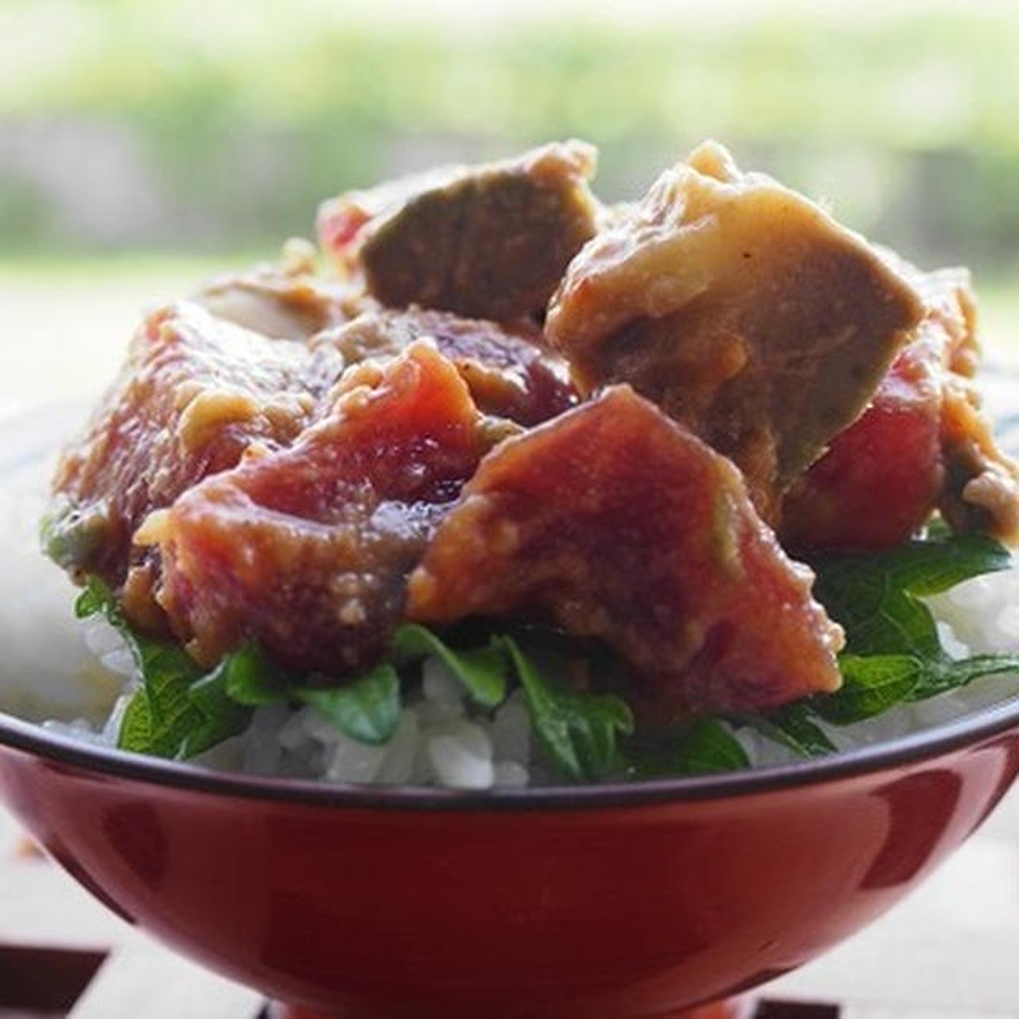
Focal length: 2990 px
Prompt: Camera-to-green leaf near (900, 591) range in cm?
Response: 29.5 centimetres.

Prompt: I want to know how far the red tuna piece near (634, 558) is from the spot at (535, 201). Report lengths in cm.
Response: 6.2 centimetres.

Prompt: So which is further, the red tuna piece near (634, 558) or the spot at (535, 201)?
Response: The spot at (535, 201).

